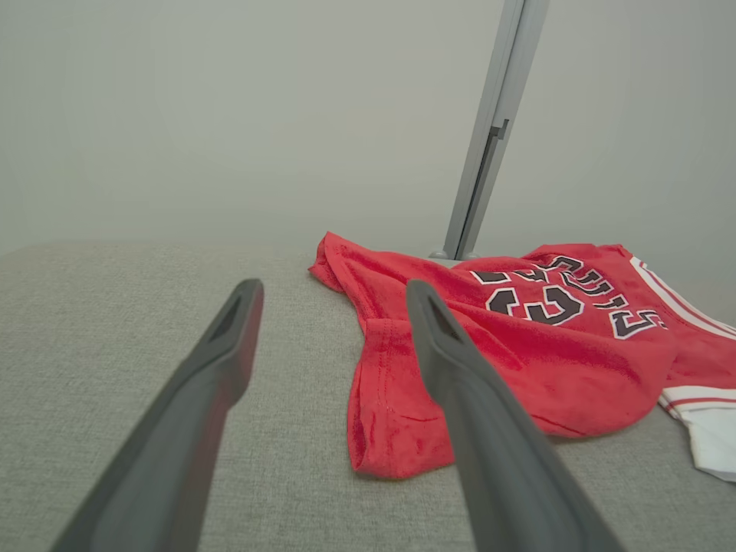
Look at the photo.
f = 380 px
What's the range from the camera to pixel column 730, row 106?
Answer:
That's 65.6 cm.
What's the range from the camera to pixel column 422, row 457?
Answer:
That's 21.2 cm.
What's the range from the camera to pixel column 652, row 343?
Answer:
That's 28.7 cm.
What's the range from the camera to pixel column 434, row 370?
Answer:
That's 8.3 cm.
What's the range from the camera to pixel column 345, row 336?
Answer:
That's 30.1 cm.
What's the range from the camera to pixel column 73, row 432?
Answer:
That's 20.3 cm.
